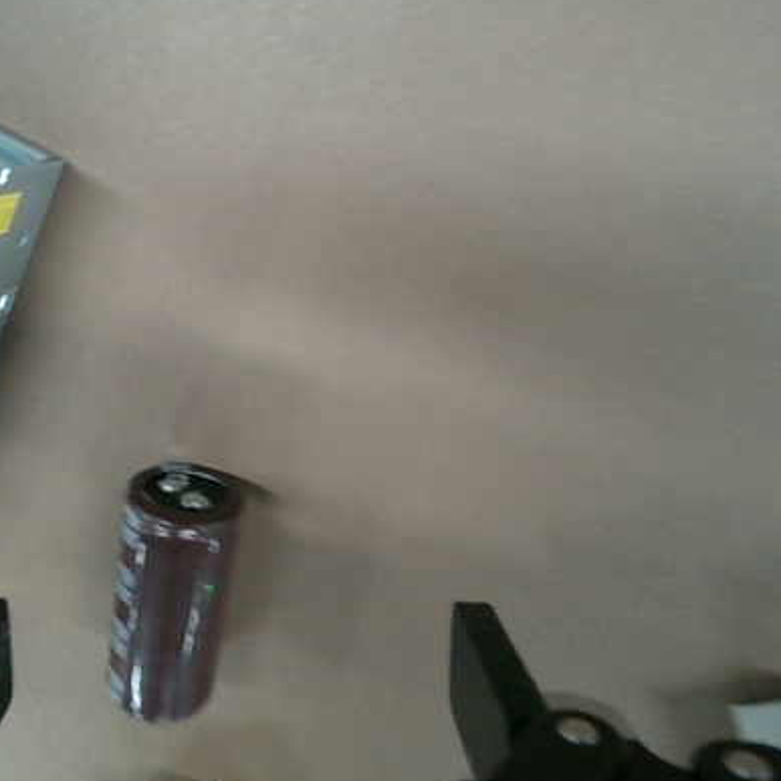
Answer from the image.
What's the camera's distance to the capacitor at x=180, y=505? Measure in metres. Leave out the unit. 0.194
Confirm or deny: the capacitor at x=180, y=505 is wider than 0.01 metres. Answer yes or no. yes
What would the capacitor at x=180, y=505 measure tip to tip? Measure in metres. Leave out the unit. 0.068
